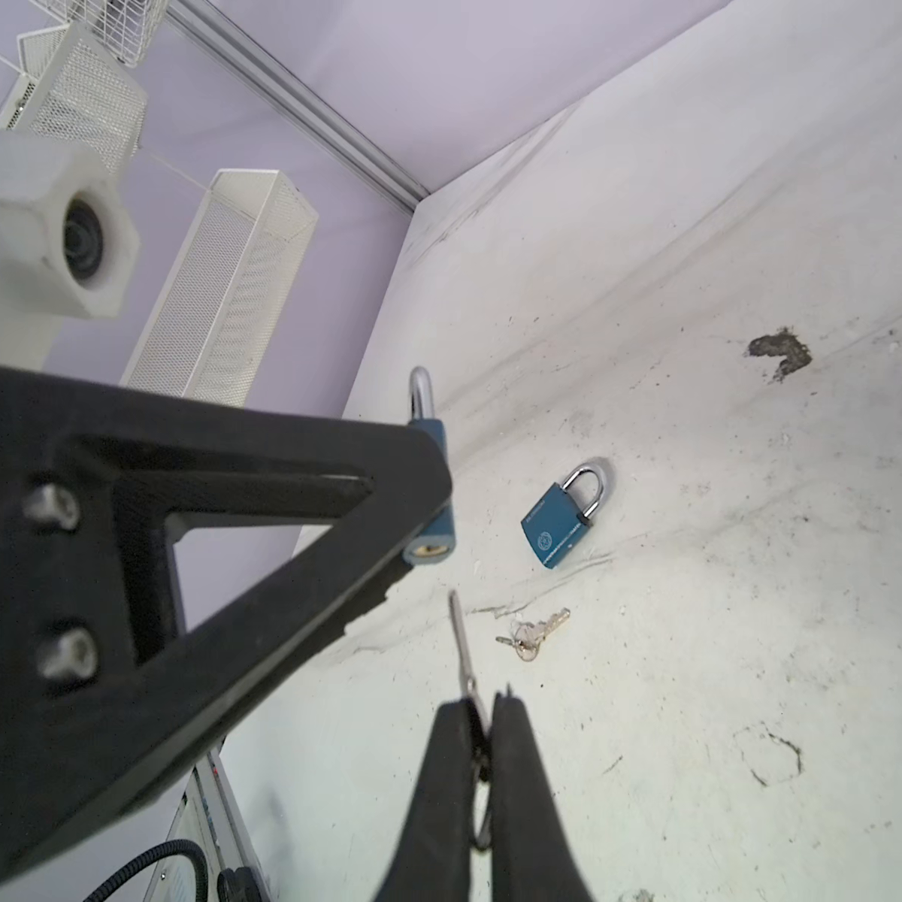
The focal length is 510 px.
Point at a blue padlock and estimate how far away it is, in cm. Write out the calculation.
Pixel: (557, 524)
Edge pixels: (532, 549), (602, 471)
Size in the image = √((602 − 532)² + (549 − 471)²) = 105 px
Actual size ≈ 6.2 cm
Distance from the camera = focal length × actual size ÷ size in the image = 510 × 6.2 ÷ 105 = 30.1 cm
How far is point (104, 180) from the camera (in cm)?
12.7
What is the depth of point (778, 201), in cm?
28.3
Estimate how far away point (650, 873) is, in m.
0.22
